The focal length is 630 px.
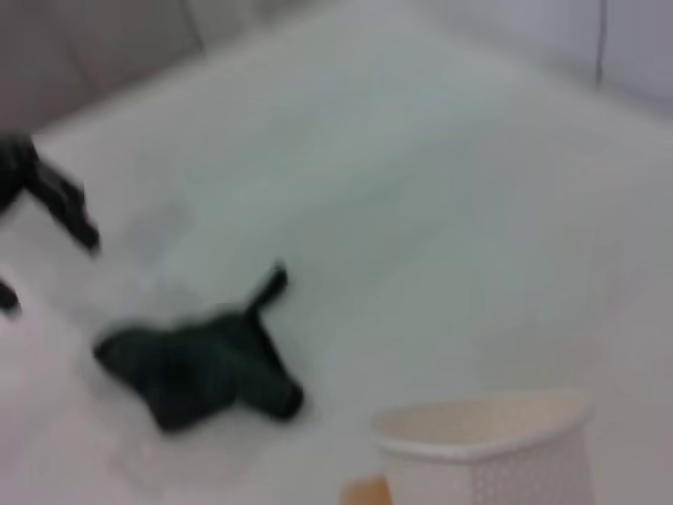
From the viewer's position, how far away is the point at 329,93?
0.656m

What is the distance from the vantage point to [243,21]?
5.057ft

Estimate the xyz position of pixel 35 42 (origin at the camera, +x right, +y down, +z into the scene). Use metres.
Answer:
(-0.828, -0.569, 1.726)

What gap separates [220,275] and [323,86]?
26.9cm

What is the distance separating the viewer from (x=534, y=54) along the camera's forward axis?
1.899 ft

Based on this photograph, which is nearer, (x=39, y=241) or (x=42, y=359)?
(x=42, y=359)

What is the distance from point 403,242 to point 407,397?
13.4 centimetres

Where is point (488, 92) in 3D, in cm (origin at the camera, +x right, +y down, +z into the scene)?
(13.3, -14.9, 59.0)

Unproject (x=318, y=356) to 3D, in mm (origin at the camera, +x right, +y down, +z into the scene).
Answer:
(-17, 66, 412)

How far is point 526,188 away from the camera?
48.2cm

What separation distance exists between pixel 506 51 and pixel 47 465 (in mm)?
514

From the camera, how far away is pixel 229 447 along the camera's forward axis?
37.8cm

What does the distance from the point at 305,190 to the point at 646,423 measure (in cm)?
32.0

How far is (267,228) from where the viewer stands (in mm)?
520

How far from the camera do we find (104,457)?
39.5 centimetres

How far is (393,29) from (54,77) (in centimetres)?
139.5

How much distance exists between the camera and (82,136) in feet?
2.363

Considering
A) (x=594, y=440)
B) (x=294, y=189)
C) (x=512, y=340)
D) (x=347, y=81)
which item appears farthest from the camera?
(x=347, y=81)

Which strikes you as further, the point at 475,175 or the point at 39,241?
the point at 39,241

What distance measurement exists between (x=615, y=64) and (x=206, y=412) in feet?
1.325

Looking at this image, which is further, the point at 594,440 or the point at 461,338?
the point at 461,338

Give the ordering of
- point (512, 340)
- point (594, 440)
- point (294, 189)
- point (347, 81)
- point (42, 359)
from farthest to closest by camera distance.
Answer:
point (347, 81) > point (294, 189) > point (42, 359) > point (512, 340) > point (594, 440)

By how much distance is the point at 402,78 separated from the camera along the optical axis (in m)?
0.643
